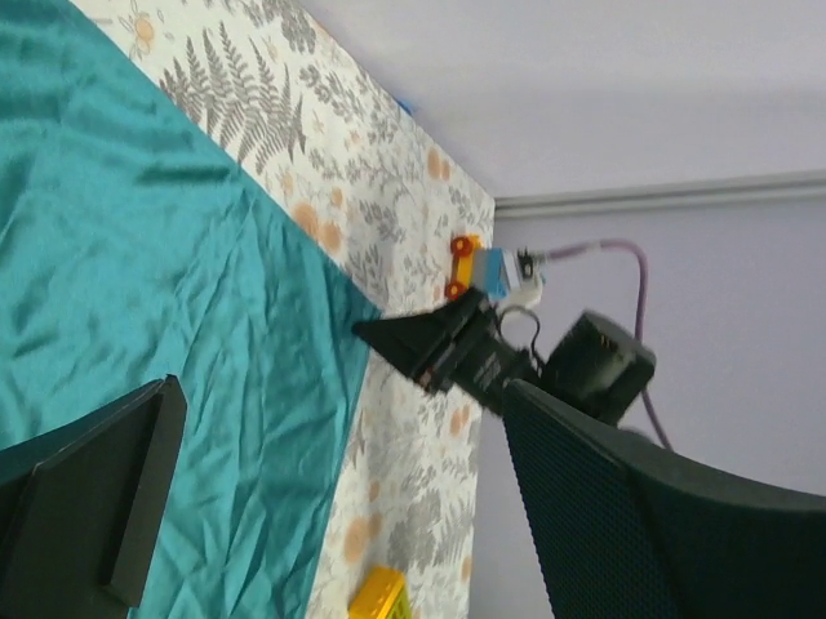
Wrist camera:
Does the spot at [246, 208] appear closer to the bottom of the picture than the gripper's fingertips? No.
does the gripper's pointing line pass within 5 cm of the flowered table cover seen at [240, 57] No.
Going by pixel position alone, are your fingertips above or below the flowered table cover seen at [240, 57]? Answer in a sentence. The fingertips appear below the flowered table cover seen at [240, 57] in the picture.
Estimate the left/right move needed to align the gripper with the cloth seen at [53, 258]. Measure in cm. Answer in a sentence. The left/right gap between the gripper fingers and the cloth seen at [53, 258] measures 15.1 cm left.
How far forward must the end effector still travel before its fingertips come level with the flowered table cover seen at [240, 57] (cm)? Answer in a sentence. The axial distance from the jaws to the flowered table cover seen at [240, 57] is 31.9 cm.
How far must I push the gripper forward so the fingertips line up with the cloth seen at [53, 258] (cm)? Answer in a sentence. Along where the gripper points, the separation between its tips and the cloth seen at [53, 258] is 12.5 cm.
